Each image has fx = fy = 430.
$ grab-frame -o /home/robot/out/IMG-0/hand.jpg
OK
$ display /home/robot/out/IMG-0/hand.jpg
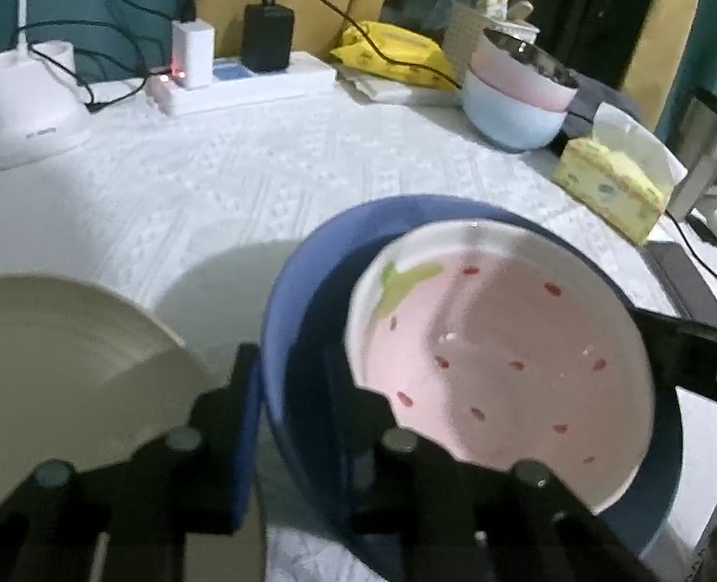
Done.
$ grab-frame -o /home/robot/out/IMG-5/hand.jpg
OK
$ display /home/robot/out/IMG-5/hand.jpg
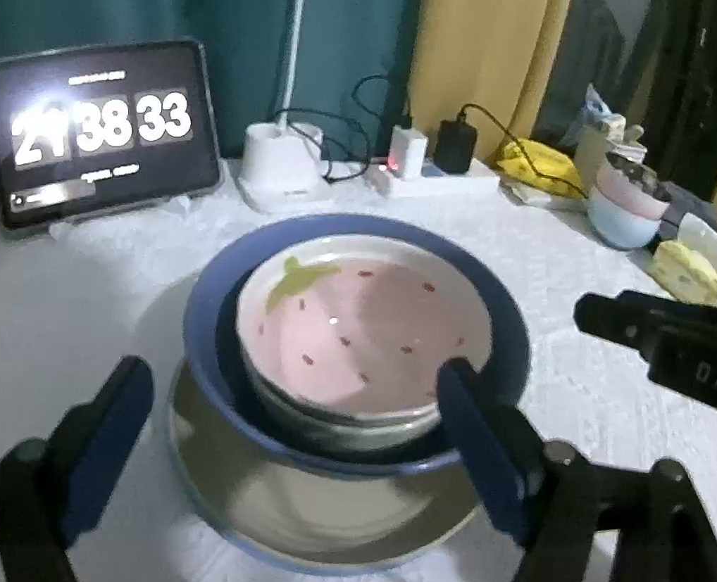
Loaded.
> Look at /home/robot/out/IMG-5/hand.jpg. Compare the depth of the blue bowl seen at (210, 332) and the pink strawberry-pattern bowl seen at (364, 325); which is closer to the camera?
the blue bowl
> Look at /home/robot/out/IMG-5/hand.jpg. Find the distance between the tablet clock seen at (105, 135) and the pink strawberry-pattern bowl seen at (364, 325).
32.0 centimetres
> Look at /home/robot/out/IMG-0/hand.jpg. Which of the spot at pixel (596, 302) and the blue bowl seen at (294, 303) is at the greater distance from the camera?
the spot at pixel (596, 302)
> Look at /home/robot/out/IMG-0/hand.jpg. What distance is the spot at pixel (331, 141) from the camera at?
36.2 centimetres
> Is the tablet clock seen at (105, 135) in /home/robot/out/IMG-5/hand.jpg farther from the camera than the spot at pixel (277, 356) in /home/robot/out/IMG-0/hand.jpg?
yep
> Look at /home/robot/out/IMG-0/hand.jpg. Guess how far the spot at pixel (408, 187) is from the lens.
33.7 centimetres
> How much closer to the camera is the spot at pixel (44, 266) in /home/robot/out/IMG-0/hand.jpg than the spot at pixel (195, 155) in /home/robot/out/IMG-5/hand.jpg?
22.1 centimetres
